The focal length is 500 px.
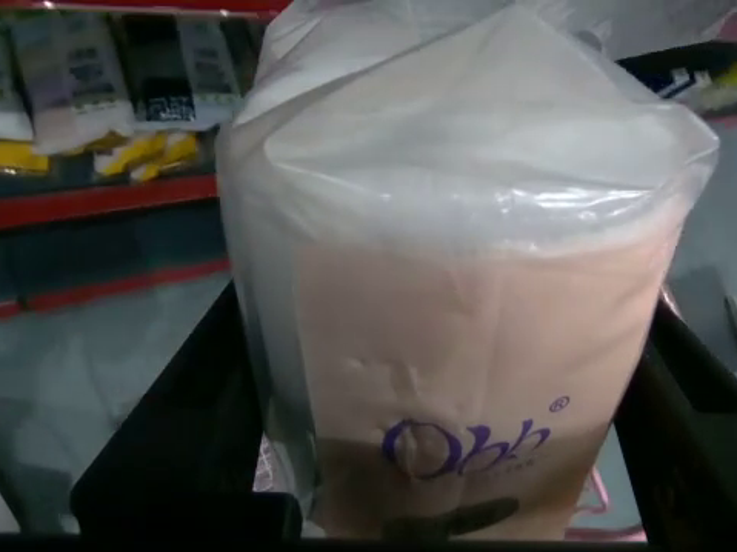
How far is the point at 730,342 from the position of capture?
6.585 ft

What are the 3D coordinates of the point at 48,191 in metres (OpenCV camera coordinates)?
(-0.411, -0.109, 0.661)

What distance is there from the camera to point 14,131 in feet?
2.057

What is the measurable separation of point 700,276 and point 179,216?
1934 mm

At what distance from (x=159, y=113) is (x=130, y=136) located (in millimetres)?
48

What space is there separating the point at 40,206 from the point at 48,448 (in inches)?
22.67

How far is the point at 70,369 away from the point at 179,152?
1.976 feet

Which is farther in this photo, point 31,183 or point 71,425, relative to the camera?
point 71,425

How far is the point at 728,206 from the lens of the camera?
210.1 centimetres

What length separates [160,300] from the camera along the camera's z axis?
1.122 meters

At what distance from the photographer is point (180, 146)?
0.680m

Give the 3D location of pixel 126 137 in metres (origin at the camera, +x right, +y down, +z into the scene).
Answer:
(-0.307, -0.176, 0.652)

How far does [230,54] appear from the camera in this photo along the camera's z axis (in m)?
0.705

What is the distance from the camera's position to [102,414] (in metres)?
1.050

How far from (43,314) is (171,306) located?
23.5 cm

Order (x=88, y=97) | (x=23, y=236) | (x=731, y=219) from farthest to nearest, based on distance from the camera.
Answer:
(x=731, y=219) > (x=23, y=236) > (x=88, y=97)

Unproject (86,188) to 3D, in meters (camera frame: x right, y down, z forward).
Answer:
(-0.373, -0.116, 0.680)

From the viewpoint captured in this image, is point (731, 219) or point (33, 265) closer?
point (33, 265)

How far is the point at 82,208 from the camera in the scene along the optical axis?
2.262ft

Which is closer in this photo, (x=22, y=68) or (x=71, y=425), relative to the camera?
(x=22, y=68)

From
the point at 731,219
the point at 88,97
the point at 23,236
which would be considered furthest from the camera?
the point at 731,219

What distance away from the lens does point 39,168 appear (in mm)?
653

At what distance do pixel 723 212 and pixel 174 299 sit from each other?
7.160ft
